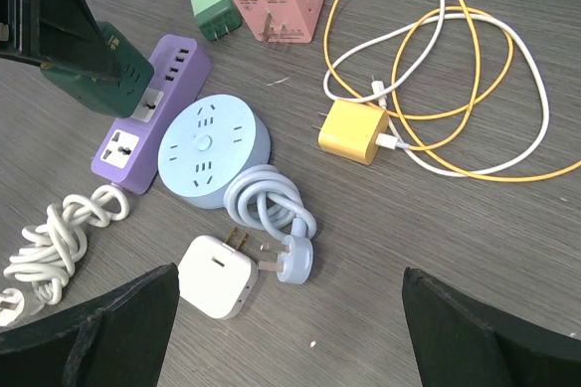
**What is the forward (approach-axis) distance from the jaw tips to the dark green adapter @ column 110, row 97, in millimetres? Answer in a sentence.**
The dark green adapter @ column 110, row 97 lies ahead of the gripper tips, along the gripper axis, by 205 millimetres.

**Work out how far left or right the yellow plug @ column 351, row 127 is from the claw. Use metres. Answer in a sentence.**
The TCP must translate sideways to align with the yellow plug @ column 351, row 127, by 0.046 metres to the right.

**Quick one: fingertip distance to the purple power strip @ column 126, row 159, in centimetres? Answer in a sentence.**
The distance from the fingertips to the purple power strip @ column 126, row 159 is 27.2 centimetres.

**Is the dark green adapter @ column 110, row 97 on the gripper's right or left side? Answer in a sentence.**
From the hand's current position, the dark green adapter @ column 110, row 97 is to the left.

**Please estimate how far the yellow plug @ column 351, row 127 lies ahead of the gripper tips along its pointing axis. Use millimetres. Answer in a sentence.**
In the gripper's forward direction, the gap from the tips to the yellow plug @ column 351, row 127 measures 171 millimetres.

